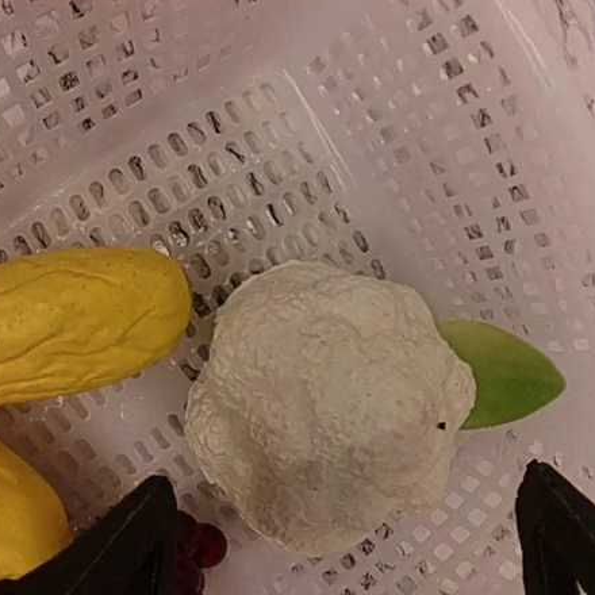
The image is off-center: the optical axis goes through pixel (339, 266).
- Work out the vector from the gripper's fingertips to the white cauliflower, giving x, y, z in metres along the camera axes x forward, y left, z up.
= [0.039, 0.004, 0.013]
